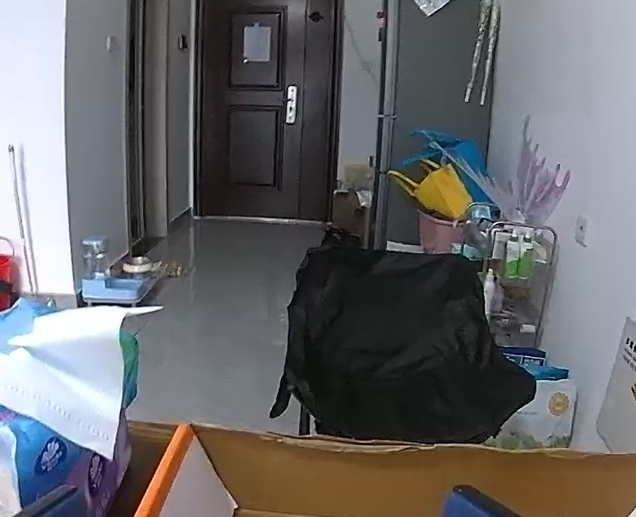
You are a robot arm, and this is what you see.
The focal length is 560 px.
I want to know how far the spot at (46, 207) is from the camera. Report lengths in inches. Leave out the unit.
95.3
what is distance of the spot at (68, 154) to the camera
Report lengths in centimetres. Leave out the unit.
240.7
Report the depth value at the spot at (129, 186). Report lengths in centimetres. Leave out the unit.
333.7
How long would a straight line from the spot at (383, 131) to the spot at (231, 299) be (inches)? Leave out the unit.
45.8
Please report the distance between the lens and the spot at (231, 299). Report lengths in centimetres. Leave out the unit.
286.5
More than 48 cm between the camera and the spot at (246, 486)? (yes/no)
No.
